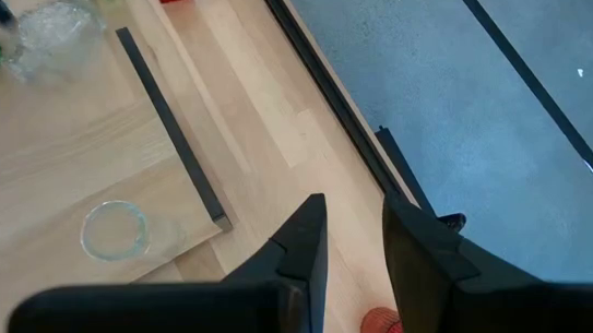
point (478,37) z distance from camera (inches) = 65
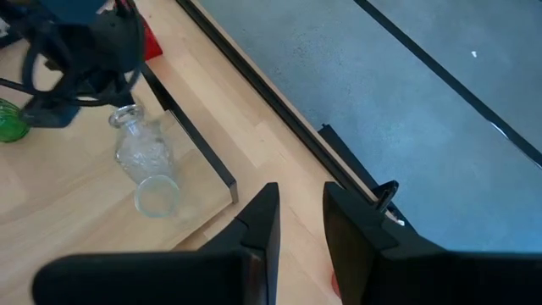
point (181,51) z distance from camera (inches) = 23
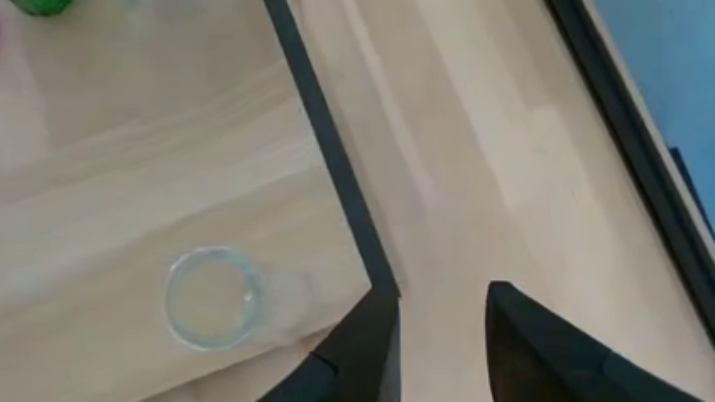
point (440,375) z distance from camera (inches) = 16
